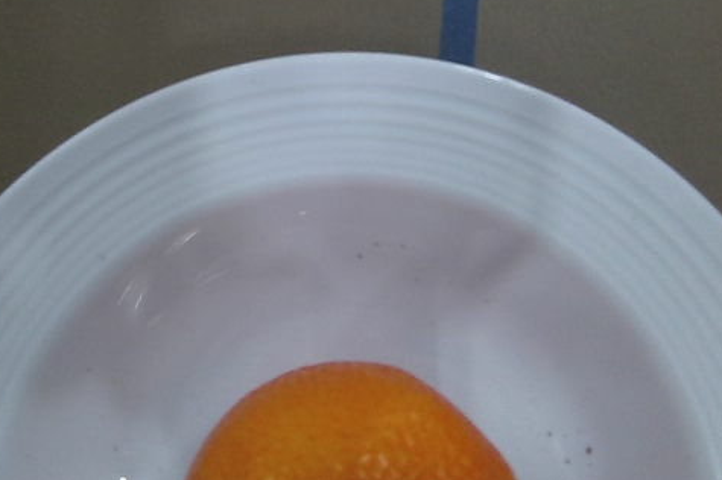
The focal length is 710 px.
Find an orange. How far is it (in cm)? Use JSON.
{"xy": [353, 450], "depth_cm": 13.2}
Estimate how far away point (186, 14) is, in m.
0.20
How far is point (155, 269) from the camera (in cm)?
17.1
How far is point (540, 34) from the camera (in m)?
0.19
